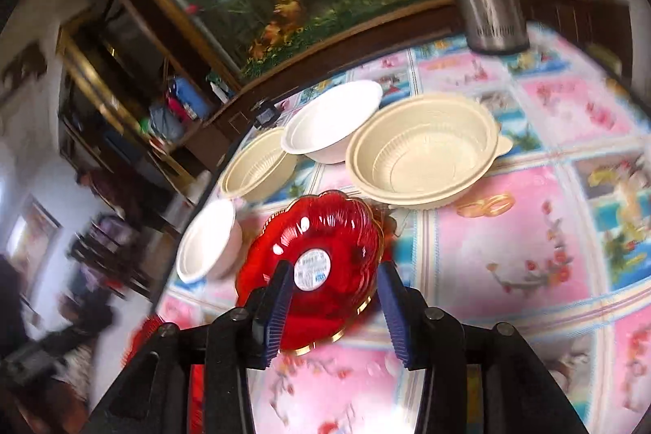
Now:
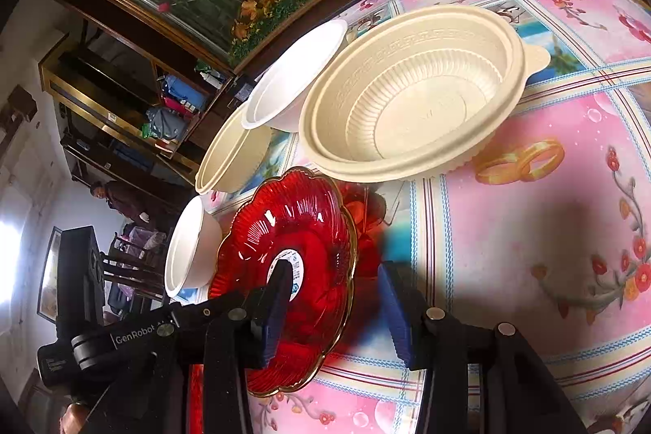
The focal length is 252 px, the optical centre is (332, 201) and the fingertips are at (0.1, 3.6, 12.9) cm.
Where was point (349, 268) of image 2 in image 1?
[376, 258]
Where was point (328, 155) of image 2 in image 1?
[365, 182]
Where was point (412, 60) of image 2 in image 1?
[424, 128]
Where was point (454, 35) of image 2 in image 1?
[456, 118]
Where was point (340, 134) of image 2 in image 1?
[369, 169]
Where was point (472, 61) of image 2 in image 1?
[465, 138]
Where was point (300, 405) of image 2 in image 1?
[320, 367]
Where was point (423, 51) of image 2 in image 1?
[433, 124]
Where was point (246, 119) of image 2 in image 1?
[287, 144]
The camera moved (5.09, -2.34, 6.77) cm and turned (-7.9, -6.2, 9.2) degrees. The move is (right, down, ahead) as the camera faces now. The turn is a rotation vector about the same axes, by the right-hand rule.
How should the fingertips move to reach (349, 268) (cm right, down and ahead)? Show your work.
In image 1: (376, 258)
Lens distortion: small
Without the rotation = (376, 258) rotated by (7.9, 6.2, -9.2) degrees = (409, 214)
Disparity in x = 409 - 349 = 60 px
Pixels from centre = 409 - 332 = 77 px
Depth = (focal length * move right - pixels from centre * move ahead) / disparity = (252 * 5.09 - 77 * 6.77) / 60 = (1282.68 - 521.29) / 60 = 761.39 / 60 = 12.7 cm
Right of the camera = (x - centre x) * depth / focal length = (349 - 332) * 12.7 / 252 = 0.9 cm
Down from the camera = (y - centre y) * depth / focal length = (268 - 201) * 12.7 / 252 = 3.4 cm
From the fingertips = (right, down, depth) - fingertips = (0.9, 3.4, 12.7) - (0.1, 3.6, 12.9) = (0.8, -0.2, -0.2) cm
If I closed now, would that point be between the fingertips? yes
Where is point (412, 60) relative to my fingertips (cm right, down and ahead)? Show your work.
In image 1: (424, 128)
Lens distortion: too large to triangulate
Depth by eye: about 17.1 cm
Right of the camera: about 6.4 cm
Down from the camera: about -11.3 cm
From the fingertips = (right, down, depth) - fingertips = (6.4, -11.3, 17.1) - (0.1, 3.6, 12.9) = (6.3, -14.9, 4.2) cm
If I closed now, would that point be between the fingertips? no
